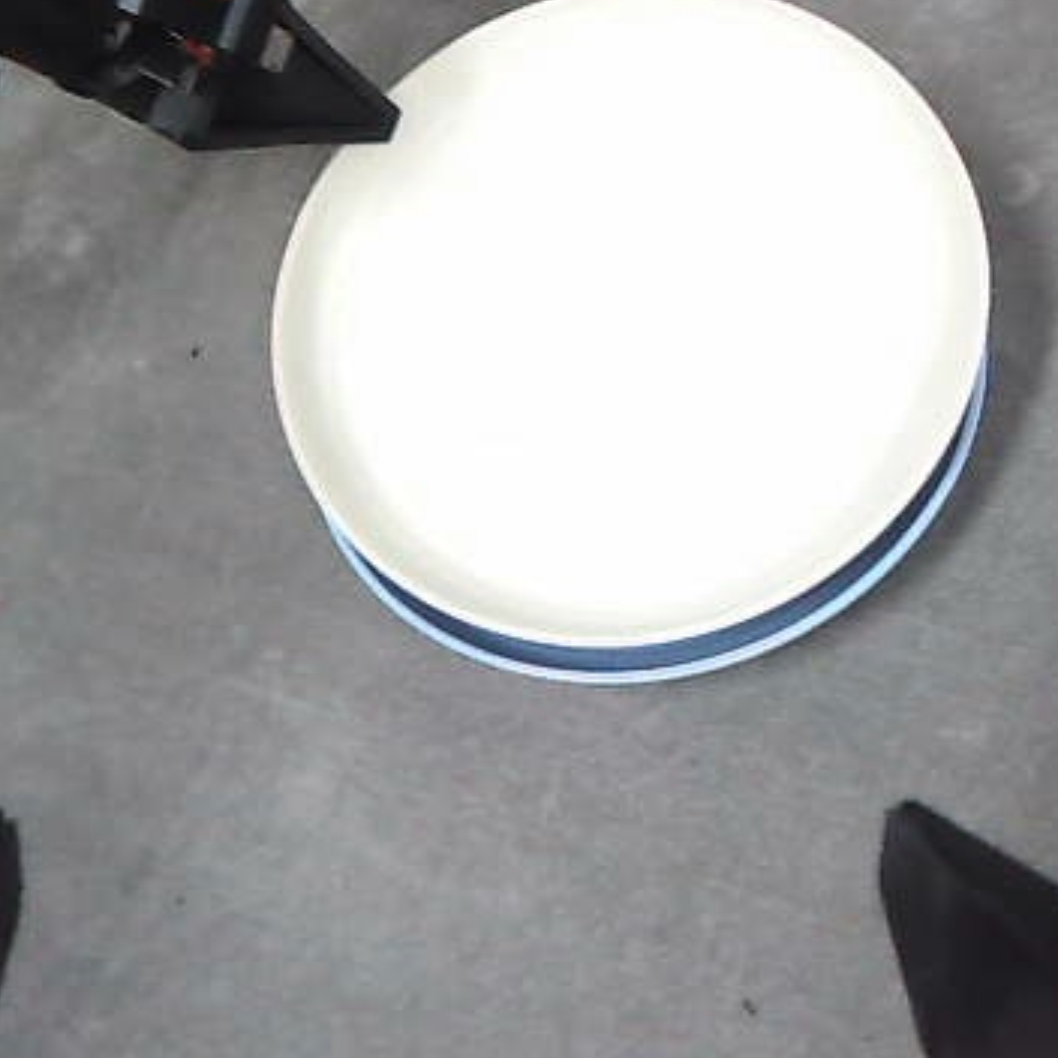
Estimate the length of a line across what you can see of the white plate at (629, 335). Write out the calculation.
Real size ≈ 20.5 cm
Edges: (278, 315), (987, 315)
Apparent size = 987 − 278 = 709 px
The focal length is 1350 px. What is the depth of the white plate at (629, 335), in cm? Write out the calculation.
Distance from the camera = focal length × real size ÷ apparent size = 1350 × 20.5 ÷ 709 = 39.0 cm
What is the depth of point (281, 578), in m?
0.43
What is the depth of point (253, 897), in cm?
38.5
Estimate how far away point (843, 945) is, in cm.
33.7
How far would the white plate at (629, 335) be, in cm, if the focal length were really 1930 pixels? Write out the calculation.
Distance from the camera = focal length × real size ÷ apparent size = 1930 × 20.5 ÷ 709 = 55.8 cm
